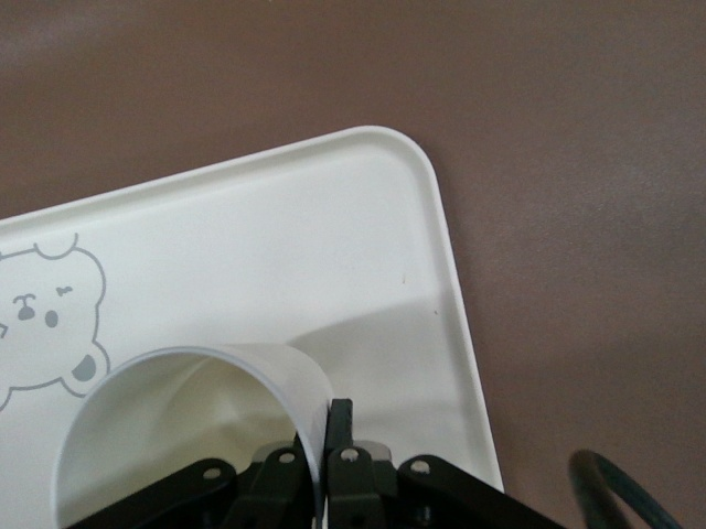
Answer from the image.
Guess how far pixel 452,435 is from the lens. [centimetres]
20.2 cm

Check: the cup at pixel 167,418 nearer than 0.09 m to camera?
No

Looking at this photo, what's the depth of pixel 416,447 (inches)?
8.0 in

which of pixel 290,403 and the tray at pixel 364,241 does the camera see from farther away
The tray at pixel 364,241

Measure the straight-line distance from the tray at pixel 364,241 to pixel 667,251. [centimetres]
14.0 cm

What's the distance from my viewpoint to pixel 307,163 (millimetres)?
217 mm

